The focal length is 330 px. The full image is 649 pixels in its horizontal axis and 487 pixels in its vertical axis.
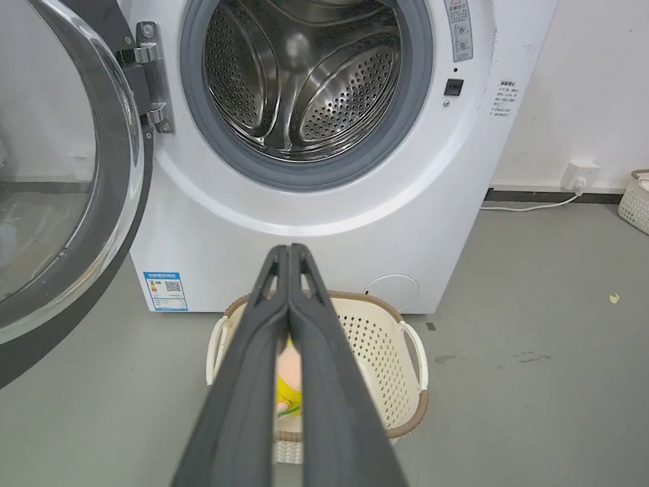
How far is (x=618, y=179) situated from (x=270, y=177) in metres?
1.321

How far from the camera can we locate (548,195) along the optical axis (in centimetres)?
120.5

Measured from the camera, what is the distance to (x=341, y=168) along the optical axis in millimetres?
522

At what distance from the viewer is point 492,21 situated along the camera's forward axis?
0.402 metres

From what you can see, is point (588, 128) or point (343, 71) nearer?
point (343, 71)

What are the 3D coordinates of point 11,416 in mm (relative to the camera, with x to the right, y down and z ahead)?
(-530, 297, 500)

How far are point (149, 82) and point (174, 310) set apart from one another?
17.43 inches

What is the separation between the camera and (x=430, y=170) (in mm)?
527

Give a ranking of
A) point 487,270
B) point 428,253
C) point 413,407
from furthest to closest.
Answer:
1. point 487,270
2. point 428,253
3. point 413,407

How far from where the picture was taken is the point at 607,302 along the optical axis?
0.844 m

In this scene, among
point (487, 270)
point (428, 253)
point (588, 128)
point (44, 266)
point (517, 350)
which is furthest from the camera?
point (588, 128)

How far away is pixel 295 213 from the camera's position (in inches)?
22.02

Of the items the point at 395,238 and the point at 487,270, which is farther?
the point at 487,270

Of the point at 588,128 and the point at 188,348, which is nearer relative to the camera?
the point at 188,348

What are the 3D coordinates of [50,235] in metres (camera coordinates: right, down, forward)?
(-0.285, -0.008, 0.313)

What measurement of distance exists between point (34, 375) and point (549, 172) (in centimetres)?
152.3

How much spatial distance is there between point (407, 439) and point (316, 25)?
2.723 feet

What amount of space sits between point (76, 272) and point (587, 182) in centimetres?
144.1

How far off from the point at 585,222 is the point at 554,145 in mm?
280

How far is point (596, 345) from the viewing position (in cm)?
73.3

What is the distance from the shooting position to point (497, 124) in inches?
18.81

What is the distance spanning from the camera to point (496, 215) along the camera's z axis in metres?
1.144

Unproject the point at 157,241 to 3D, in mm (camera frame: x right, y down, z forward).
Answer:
(-293, -2, 553)
